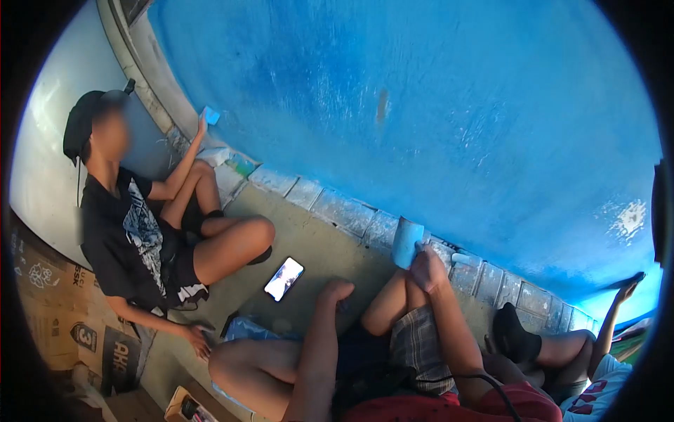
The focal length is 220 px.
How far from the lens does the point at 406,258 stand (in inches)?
19.39

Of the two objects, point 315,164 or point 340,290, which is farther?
point 315,164

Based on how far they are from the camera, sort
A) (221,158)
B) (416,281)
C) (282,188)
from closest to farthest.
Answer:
(416,281) < (282,188) < (221,158)

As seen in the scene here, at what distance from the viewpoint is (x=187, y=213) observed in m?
0.725

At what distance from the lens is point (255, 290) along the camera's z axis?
626 mm

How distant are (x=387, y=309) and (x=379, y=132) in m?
0.430

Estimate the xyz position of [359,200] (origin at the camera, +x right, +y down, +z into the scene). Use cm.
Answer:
(7.0, -5.1, 77.1)

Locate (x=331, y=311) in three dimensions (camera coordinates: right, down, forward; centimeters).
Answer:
(-2.0, 23.7, 48.8)

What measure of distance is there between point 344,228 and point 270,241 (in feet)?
0.856

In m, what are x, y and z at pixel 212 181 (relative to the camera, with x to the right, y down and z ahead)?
(-0.522, -0.136, 0.770)

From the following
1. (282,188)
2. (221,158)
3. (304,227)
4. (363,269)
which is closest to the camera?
(363,269)

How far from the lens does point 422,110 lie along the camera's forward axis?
1.164 feet

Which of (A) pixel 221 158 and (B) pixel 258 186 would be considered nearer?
(B) pixel 258 186

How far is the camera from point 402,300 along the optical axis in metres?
0.491

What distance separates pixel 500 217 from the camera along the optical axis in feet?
1.464

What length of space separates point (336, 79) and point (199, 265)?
0.615 m

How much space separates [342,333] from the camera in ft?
1.693

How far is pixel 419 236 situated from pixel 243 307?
573 millimetres

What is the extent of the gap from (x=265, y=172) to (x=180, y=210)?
1.314 feet

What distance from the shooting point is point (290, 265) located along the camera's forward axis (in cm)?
65.9

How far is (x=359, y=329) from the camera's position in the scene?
1.667ft

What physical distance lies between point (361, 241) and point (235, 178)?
0.663 metres

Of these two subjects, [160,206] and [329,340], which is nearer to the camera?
[329,340]
